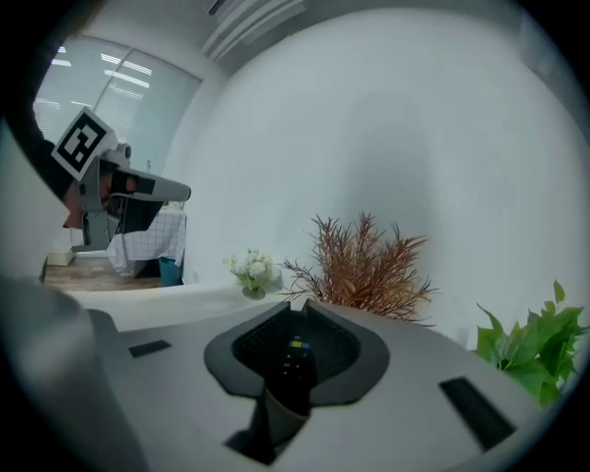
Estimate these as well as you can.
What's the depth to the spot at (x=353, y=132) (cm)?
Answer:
about 32.9 cm
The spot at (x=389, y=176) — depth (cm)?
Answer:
about 27.9 cm
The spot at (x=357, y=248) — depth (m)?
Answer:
about 0.285 m
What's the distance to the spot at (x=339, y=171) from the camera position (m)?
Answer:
about 0.348 m
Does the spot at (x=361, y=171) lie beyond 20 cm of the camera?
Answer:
yes
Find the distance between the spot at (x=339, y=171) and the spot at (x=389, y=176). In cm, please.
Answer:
about 12.8 cm
